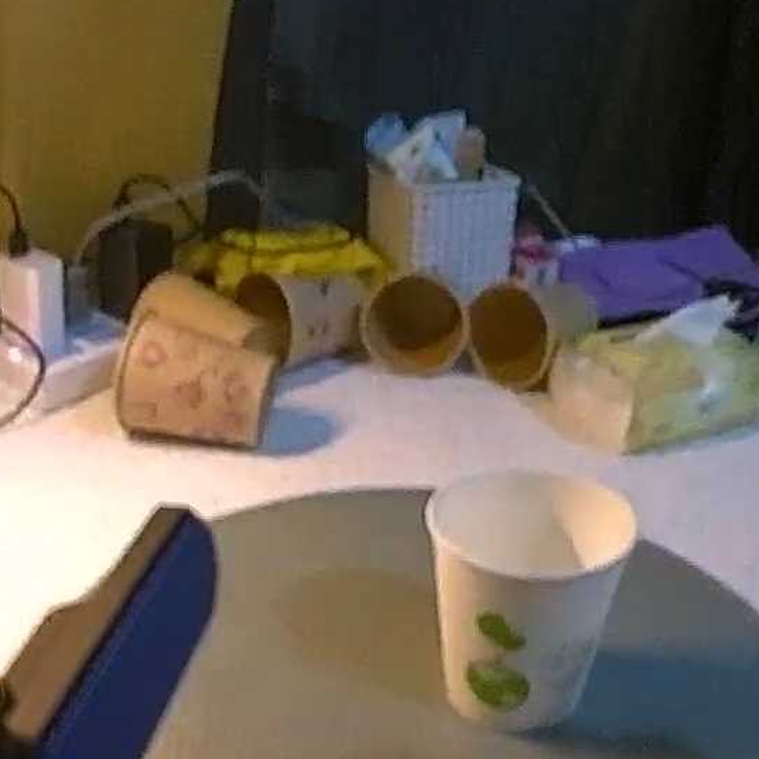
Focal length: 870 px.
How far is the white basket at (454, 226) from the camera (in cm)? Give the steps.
Actual size ~ 11.8 cm
Opposite edges: (369, 234), (513, 234)
Size in the image = 513 - 369 = 144 px
Depth = focal length * actual size / size in the image = 870 * 11.8 / 144 = 71.3 cm
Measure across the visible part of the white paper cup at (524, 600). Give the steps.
Actual size ~ 6.0 cm
Opposite edges: (439, 610), (616, 590)
Size in the image = sqrt((616 - 439)**2 + (610 - 590)**2) = 178 px
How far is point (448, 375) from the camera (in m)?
0.612
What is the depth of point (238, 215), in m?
0.668
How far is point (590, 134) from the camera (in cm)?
118.6
